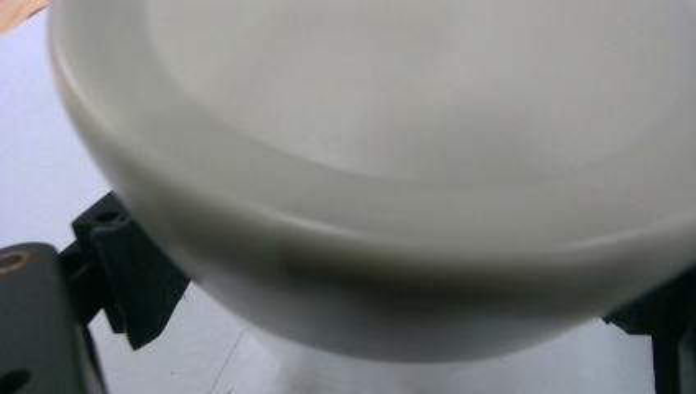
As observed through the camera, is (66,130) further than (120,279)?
Yes

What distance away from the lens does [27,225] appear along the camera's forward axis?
0.676 ft

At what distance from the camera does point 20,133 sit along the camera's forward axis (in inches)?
9.45

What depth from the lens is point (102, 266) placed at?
71 millimetres

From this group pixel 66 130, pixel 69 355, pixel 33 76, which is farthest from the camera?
pixel 33 76

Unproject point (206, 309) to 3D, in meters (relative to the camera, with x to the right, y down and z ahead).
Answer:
(-0.075, 0.059, 0.187)

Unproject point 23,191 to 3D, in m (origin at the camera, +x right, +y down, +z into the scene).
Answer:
(-0.200, -0.004, 0.217)

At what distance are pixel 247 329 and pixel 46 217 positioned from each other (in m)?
0.14

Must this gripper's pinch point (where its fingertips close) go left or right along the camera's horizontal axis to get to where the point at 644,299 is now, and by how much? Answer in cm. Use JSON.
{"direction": "right", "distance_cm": 5.4}

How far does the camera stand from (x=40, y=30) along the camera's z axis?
0.974ft

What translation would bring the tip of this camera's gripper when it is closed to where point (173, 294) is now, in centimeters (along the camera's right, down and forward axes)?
(-4.5, 2.7, -2.7)

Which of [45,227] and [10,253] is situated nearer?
[10,253]

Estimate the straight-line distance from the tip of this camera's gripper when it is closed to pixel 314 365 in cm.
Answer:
11.3

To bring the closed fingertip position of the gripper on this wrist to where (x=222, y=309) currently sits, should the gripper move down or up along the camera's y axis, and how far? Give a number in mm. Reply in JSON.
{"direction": "down", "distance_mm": 64}

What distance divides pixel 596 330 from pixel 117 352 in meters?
0.25

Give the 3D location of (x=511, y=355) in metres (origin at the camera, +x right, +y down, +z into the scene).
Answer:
(0.083, 0.080, 0.180)

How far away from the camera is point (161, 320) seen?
0.08 metres

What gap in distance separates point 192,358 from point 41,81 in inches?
9.62

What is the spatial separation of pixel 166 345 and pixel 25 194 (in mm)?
137

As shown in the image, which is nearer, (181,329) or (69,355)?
(69,355)

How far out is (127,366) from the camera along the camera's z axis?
17.1 centimetres

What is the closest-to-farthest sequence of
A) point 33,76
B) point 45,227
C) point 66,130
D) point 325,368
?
point 325,368, point 45,227, point 66,130, point 33,76

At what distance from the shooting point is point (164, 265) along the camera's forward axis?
79 mm

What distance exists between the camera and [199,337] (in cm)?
18.0

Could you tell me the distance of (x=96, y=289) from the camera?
0.07 m

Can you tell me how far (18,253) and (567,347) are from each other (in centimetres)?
22.4

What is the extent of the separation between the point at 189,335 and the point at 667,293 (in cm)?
18.8
